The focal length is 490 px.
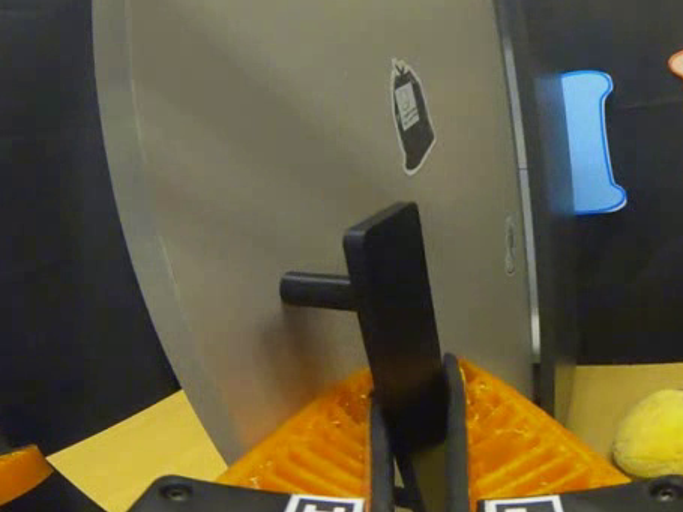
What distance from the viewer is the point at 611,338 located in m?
0.887

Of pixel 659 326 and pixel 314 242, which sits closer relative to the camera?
pixel 314 242

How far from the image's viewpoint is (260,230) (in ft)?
0.412

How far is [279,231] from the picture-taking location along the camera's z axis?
132mm

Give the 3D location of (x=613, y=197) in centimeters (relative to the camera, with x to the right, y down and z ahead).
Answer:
(49.1, -10.5, 76.8)

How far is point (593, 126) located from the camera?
73.9 centimetres

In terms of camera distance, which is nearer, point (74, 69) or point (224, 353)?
point (224, 353)

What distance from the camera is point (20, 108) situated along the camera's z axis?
71.6cm

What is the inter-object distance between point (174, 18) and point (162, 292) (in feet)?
0.233

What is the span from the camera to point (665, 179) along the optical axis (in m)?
0.740

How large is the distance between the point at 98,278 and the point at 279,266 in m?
0.908

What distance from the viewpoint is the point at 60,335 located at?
0.846 metres

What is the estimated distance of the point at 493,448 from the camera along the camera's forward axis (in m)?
0.094

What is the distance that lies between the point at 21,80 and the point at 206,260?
89.4cm

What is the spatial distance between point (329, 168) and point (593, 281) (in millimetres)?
879

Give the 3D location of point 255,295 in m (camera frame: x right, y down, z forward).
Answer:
(-0.023, 0.012, 0.126)

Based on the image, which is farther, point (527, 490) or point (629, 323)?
point (629, 323)

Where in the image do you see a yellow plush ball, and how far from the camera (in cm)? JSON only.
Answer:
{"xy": [670, 433], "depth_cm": 50.7}
